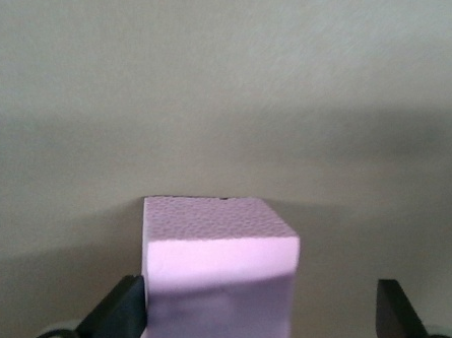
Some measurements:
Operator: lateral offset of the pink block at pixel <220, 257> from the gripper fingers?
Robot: Around 0.6 inches to the left.
